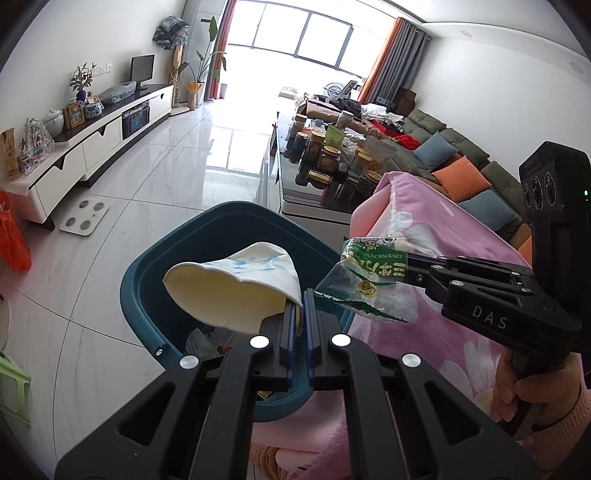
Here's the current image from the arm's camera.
Question: How far away from the viewer does point (139,148) sit?
Answer: 1.46 m

Question: Verify: the dark teal plastic bin at (206,229) has smaller depth from the camera than point (207,163).
Answer: Yes

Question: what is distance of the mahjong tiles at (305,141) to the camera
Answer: Not found

Question: Give a pixel on any glossy floor tiles, and its distance along the optical axis in m.
Answer: (221,147), 1.80 m

